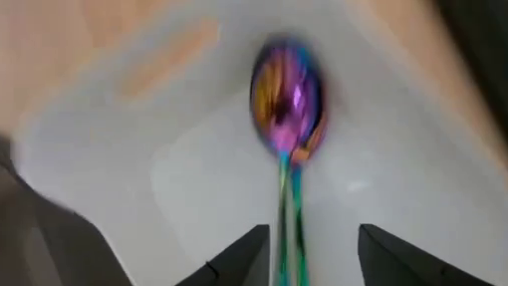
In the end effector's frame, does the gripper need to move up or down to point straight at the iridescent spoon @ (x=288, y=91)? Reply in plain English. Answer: Move up.
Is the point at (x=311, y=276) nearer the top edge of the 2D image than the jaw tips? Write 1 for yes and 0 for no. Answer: 0.
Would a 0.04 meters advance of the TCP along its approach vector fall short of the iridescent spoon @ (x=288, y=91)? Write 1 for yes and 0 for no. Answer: 1
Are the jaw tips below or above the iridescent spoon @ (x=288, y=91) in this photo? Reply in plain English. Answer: The jaw tips appear below the iridescent spoon @ (x=288, y=91) in the photo.
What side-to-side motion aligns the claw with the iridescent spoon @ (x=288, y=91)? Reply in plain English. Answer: About 0.008 meters to the left, I think.
